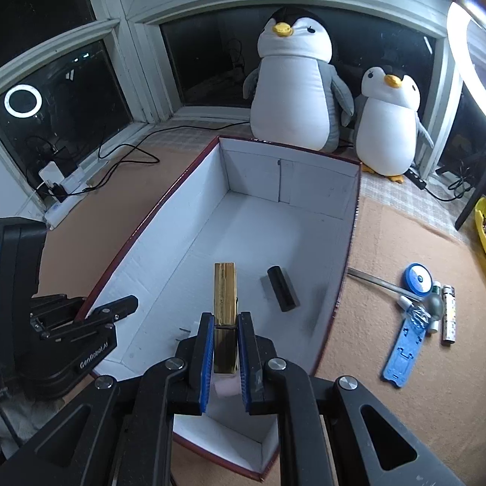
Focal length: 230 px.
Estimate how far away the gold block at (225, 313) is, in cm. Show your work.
Real span: about 6.1 cm
Edges: (225, 262), (225, 373)
Span in the image = 373 - 262 = 111 px
Distance = focal length * real span / span in the image = 230 * 6.1 / 111 = 12.6 cm
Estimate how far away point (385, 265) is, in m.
0.254
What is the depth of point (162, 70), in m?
0.456
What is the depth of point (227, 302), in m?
0.121
